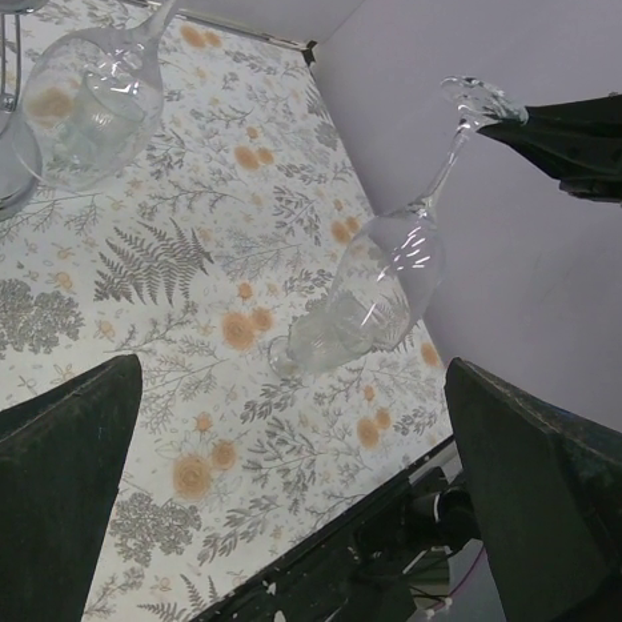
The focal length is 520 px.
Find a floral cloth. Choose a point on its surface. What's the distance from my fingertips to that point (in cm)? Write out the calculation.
Where the fingertips would meet: pixel (293, 370), depth ≈ 14.9 cm
Floral cloth: pixel (189, 263), depth ≈ 58.7 cm
Forward = object depth - fingertip depth = 58.7 - 14.9 = 43.8 cm
Right of the fingertips ≈ -12.1 cm
Down from the fingertips ≈ -6.8 cm
Total distance = √(forward² + right² + down²) = √(43.8² + (-12.1)² + (-6.8)²) = 45.9 cm
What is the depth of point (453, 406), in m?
0.14
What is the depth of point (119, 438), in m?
0.13
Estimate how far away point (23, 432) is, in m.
0.09
